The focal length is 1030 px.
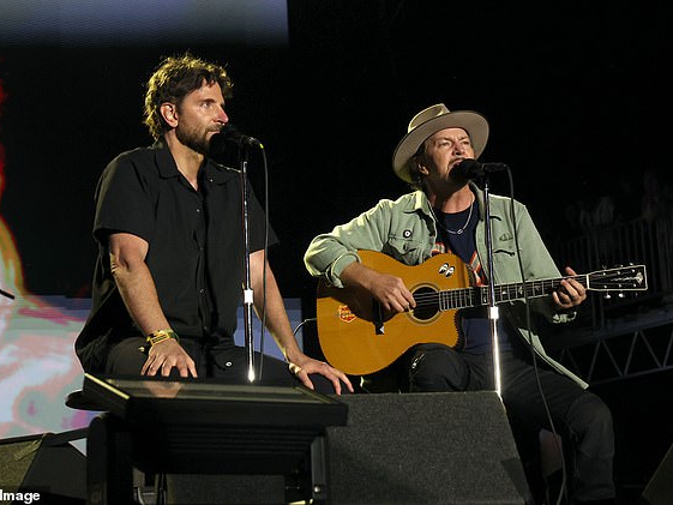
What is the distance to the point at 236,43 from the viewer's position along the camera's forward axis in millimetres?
6573

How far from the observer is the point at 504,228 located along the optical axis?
4471 millimetres

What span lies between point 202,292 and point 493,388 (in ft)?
3.99

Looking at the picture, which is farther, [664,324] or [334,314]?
[664,324]

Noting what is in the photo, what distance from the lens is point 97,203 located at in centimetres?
372

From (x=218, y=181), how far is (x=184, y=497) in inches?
77.3

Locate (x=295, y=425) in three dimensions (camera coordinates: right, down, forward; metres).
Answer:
(-0.08, 0.35, 2.07)

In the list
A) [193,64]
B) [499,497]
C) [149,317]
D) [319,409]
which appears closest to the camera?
[319,409]

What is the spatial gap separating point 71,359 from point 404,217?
2.62m

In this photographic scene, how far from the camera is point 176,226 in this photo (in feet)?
12.5

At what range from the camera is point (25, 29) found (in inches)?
250

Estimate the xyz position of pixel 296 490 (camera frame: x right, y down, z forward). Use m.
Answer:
(-0.08, 0.51, 2.21)

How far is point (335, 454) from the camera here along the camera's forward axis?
2.71 metres

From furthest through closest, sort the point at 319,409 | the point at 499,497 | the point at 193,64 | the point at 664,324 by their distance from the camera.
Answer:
the point at 664,324
the point at 193,64
the point at 499,497
the point at 319,409

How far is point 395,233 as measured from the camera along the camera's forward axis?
459 cm

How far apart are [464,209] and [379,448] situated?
6.60 feet

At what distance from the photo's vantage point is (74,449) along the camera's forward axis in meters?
3.05

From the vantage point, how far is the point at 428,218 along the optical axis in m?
4.55

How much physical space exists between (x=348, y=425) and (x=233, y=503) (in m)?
0.53

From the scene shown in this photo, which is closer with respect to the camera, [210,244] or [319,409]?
[319,409]

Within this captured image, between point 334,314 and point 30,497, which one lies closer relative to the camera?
point 30,497

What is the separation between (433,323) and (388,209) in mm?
575

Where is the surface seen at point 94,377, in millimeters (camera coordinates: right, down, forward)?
(-500, 257, 2129)
